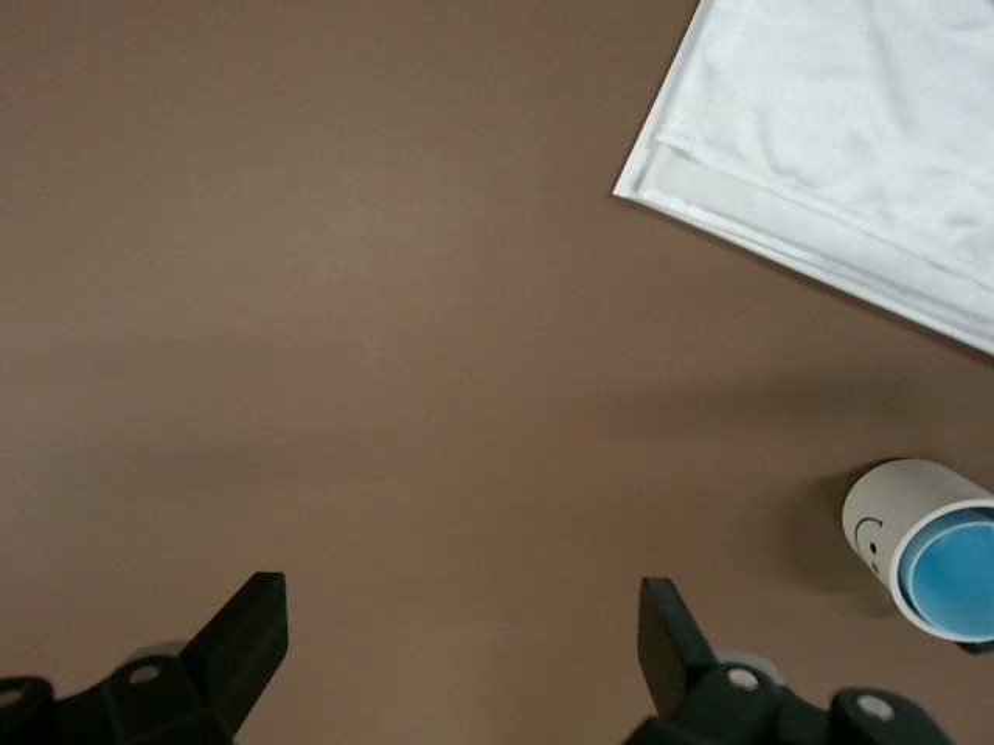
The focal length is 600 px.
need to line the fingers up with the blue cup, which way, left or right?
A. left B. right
B. right
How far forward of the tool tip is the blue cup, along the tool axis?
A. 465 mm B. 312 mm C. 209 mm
C. 209 mm
